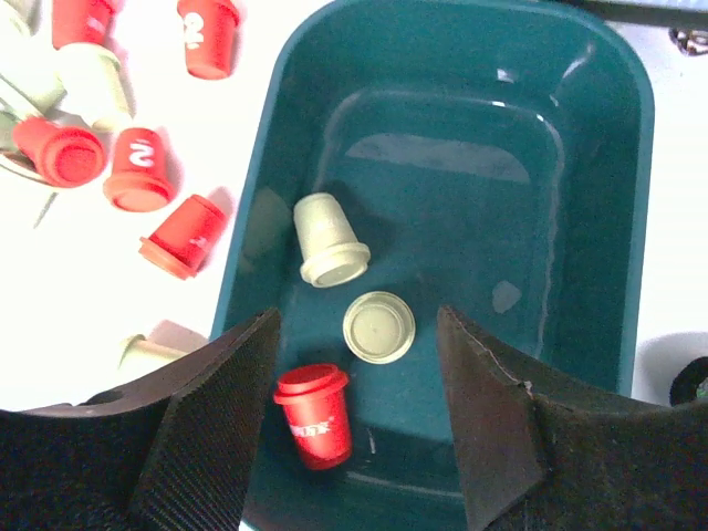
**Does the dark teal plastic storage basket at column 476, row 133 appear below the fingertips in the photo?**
No.

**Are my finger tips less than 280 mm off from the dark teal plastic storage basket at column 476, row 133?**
Yes.

